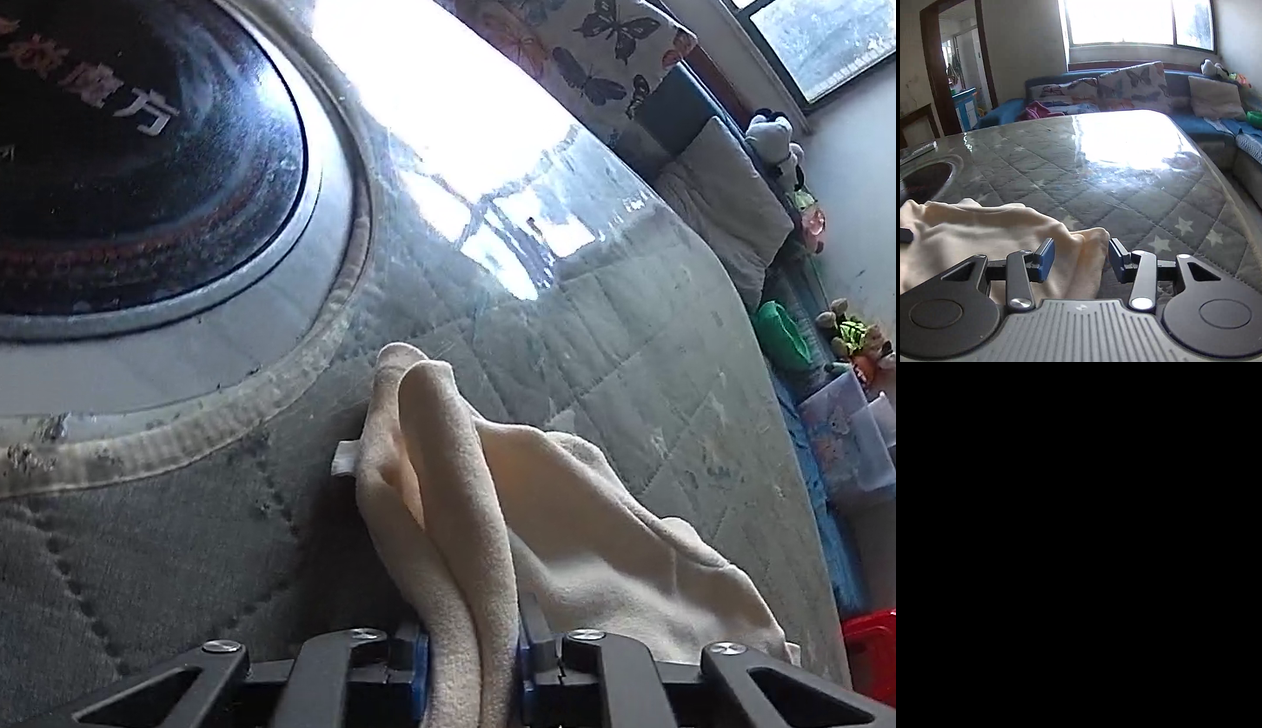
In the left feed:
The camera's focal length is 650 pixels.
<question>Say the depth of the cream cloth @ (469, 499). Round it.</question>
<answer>roughly 0.14 m</answer>
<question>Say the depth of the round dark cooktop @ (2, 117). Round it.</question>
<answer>roughly 0.16 m</answer>
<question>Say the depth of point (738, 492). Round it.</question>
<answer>roughly 0.39 m</answer>
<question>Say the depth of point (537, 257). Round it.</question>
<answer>roughly 0.34 m</answer>
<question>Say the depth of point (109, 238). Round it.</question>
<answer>roughly 0.17 m</answer>
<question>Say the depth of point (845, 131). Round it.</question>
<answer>roughly 2.47 m</answer>
